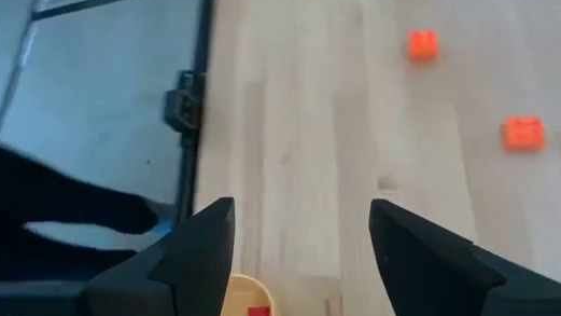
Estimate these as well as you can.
(1) Which direction, right or left, would the red block at (260, 313) need to go to end up on the other side of the orange block at (522, 126) as seen by the camera?
Solution: right
(2) If you had to point to where the orange block at (522, 126) isn't, would you point left or right of centre?
Solution: left
